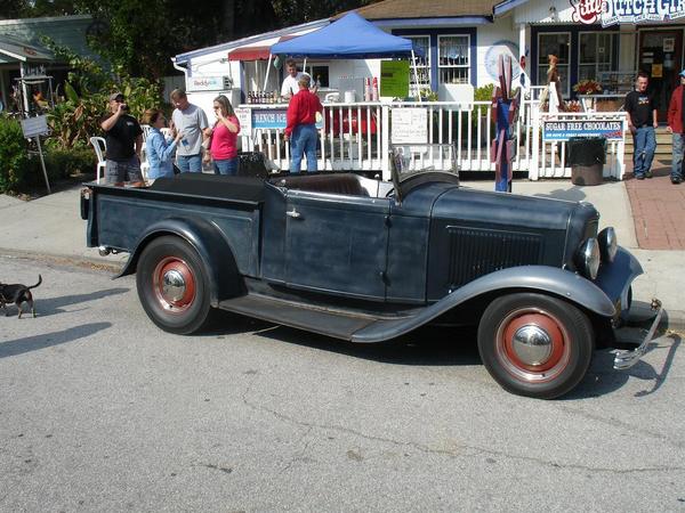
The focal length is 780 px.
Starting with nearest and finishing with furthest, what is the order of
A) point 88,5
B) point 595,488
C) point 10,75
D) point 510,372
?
point 595,488
point 510,372
point 88,5
point 10,75

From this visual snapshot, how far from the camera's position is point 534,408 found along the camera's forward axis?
477 centimetres

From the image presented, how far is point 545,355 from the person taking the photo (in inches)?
189

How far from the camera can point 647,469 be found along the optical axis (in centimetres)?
401

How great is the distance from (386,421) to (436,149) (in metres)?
2.39

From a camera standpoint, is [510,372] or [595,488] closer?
[595,488]

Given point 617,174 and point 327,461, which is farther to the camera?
point 617,174

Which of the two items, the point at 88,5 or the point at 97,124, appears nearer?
the point at 97,124

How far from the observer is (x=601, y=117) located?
39.2 ft

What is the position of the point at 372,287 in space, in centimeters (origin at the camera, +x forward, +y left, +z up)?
(548, -21, -22)

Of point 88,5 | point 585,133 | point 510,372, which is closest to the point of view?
point 510,372

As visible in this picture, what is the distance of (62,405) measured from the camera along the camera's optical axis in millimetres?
4918

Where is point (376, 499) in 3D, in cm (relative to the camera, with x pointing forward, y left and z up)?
(373, -16, -116)

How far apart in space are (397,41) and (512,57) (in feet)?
15.3

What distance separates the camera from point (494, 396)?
4.96m

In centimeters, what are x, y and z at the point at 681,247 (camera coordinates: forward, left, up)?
(835, -362, 9)

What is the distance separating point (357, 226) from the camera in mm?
5492

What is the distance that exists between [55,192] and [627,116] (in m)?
9.28

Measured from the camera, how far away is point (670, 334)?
20.5 feet

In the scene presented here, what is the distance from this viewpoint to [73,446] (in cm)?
434

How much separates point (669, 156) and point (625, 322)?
9414 millimetres

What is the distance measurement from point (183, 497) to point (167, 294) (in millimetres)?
2705

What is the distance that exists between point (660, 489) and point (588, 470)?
0.35 meters
